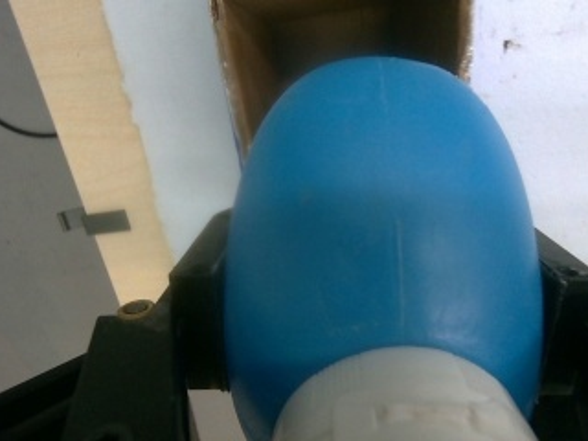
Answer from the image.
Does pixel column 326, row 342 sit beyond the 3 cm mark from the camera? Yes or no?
yes
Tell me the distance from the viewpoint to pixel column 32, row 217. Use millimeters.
about 1132 mm
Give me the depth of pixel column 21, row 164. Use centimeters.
about 108.0 cm
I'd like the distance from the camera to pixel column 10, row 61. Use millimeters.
about 986 mm
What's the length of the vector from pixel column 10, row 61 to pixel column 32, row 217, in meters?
about 0.397 m
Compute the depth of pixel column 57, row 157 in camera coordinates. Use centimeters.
about 105.9 cm
